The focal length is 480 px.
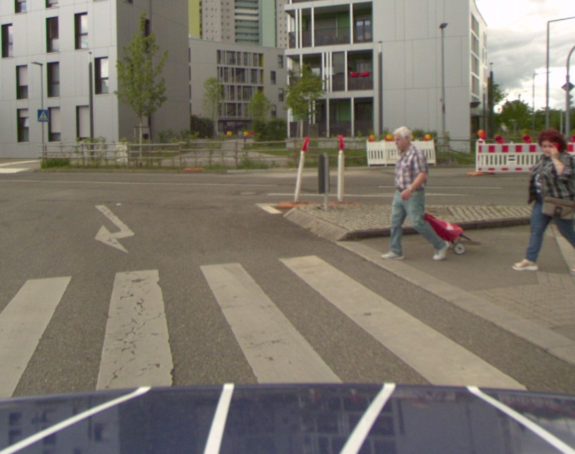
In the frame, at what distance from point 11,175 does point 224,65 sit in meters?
56.0

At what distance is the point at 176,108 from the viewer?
3205 cm

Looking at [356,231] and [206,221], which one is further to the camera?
[206,221]

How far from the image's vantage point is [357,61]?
29.8m

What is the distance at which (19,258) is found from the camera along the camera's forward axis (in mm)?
6828

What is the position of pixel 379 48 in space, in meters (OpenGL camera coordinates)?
(5.25, 10.46, -27.32)

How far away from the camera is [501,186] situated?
14894mm

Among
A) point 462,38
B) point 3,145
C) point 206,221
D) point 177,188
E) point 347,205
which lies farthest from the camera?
point 3,145

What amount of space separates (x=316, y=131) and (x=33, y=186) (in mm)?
14377

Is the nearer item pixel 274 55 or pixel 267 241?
pixel 267 241

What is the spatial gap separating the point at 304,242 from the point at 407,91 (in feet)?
72.8

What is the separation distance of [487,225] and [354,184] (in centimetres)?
727

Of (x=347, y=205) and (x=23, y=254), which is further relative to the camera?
(x=347, y=205)

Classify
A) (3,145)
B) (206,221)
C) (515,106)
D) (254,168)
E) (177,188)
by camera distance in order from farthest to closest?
(515,106)
(3,145)
(254,168)
(177,188)
(206,221)

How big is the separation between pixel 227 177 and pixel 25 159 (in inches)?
686

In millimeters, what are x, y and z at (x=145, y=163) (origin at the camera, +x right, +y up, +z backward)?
(-7419, 3228, -23555)

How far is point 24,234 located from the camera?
8.42 meters

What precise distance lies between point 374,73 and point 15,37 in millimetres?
23128

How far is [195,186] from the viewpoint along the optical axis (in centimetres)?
1554

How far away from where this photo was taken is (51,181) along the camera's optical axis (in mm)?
17408

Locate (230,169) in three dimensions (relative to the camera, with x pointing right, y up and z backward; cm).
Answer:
(-256, 244, -1991)

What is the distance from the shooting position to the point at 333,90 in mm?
28399

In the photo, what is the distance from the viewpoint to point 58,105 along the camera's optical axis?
27204 mm
